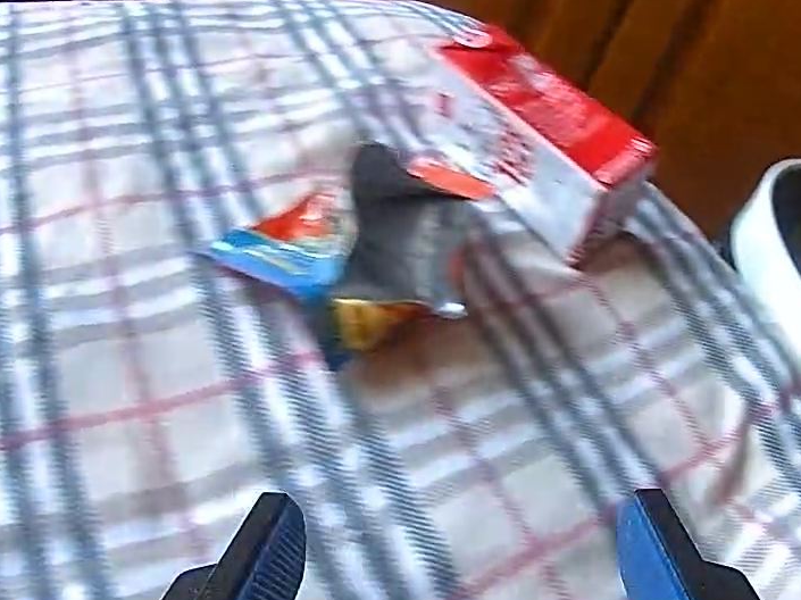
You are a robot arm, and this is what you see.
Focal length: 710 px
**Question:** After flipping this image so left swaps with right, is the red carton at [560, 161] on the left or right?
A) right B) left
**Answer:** B)

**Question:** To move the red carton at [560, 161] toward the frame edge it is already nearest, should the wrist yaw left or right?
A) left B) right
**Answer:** A)

